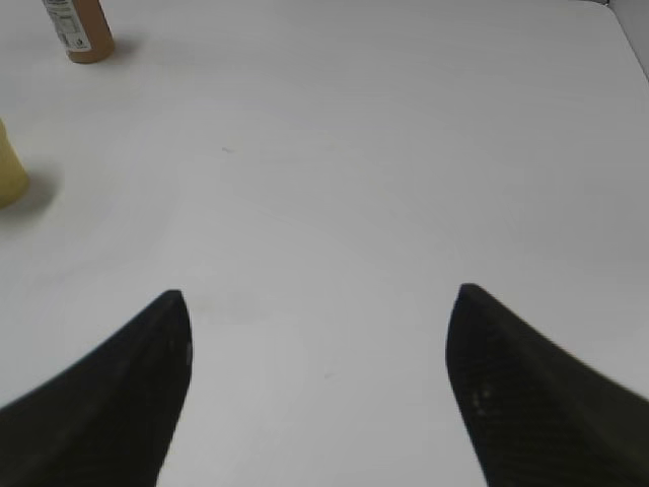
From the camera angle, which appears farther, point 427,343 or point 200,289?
point 200,289

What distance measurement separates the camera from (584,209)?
40.3 cm

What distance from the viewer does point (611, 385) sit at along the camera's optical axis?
0.08 meters

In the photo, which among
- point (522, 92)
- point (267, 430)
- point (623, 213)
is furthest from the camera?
point (522, 92)

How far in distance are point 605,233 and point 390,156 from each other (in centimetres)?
18.1

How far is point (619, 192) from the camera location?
414 millimetres

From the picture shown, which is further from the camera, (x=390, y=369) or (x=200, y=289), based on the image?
(x=200, y=289)

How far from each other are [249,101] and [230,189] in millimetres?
115

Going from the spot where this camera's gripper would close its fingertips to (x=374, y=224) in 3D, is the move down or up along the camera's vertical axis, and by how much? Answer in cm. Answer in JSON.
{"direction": "up", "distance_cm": 2.6}

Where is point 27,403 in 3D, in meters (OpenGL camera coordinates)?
(-0.043, -0.026, -0.072)

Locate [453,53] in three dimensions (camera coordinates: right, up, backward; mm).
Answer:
(136, 184, -535)

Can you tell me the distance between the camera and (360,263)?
14.79 inches

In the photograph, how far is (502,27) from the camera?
563 mm

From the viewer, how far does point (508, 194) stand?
414 mm

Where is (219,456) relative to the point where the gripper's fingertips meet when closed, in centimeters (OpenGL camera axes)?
(-6.2, -11.1, -17.5)

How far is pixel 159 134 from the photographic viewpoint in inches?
18.40

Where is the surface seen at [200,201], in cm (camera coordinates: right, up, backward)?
(-10.5, 2.0, -41.6)

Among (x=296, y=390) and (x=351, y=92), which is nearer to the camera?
(x=296, y=390)

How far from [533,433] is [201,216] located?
353 mm

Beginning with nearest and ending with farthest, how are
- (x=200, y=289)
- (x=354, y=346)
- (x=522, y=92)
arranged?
(x=354, y=346), (x=200, y=289), (x=522, y=92)

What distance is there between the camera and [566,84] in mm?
500

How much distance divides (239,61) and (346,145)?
172mm

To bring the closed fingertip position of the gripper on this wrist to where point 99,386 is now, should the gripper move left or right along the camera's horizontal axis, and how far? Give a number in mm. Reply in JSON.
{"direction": "left", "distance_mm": 33}

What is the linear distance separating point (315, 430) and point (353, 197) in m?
0.19

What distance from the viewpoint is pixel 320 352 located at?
33.3 cm

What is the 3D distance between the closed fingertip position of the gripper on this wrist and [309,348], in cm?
22.2

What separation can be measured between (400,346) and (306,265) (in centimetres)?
9.2
